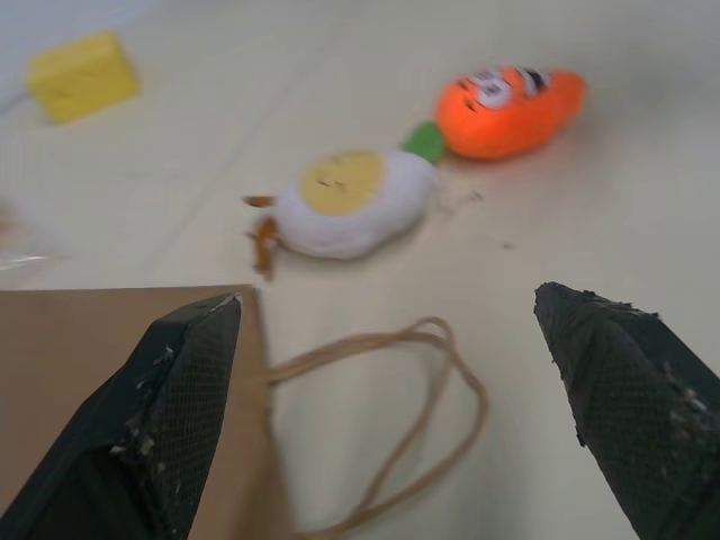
Input: From where this photo was taken, how far away is the spot at pixel (305, 461), in inches?
Output: 7.3 inches
Input: From where this photo was taken, how far away is the spot at pixel (206, 348), in inches?
Output: 3.1 inches
Input: From where this photo was taken, how far away is the spot at pixel (367, 250), in inches?
Output: 9.6 inches
Input: From where this photo was taken, how far away is the spot at pixel (455, 507), in inches?
Output: 6.3 inches
